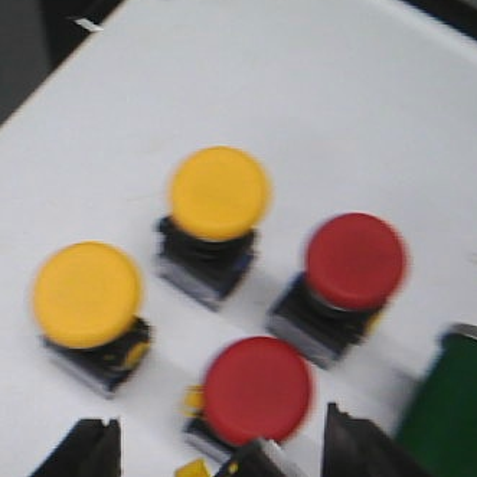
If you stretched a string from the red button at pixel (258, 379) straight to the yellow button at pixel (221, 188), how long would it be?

roughly 2.8 inches

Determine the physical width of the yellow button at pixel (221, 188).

roughly 1.4 inches

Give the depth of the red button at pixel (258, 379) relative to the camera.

roughly 9.1 inches

